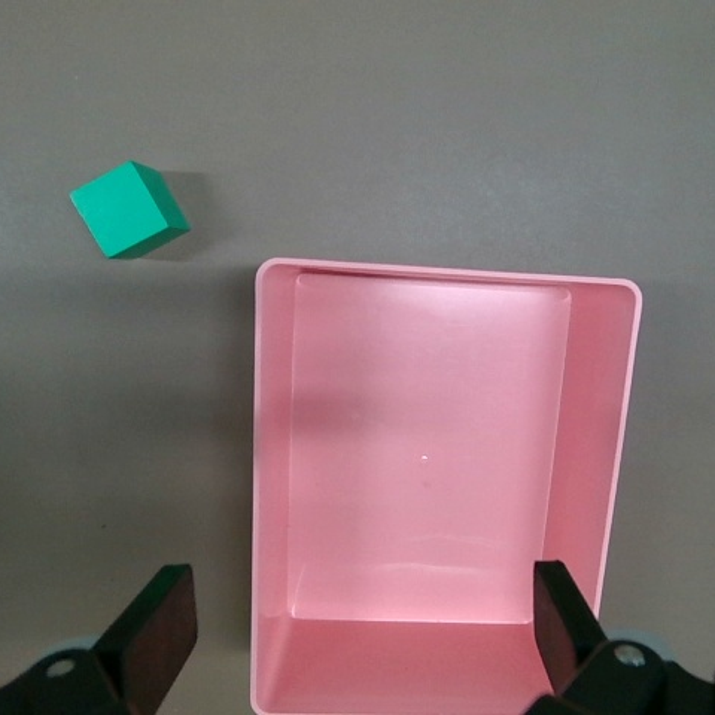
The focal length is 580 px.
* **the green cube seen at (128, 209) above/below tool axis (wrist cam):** Up 13.4 cm.
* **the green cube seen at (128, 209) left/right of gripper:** Left.
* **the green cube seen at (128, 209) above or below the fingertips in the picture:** Above.
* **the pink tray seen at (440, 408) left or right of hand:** Right.
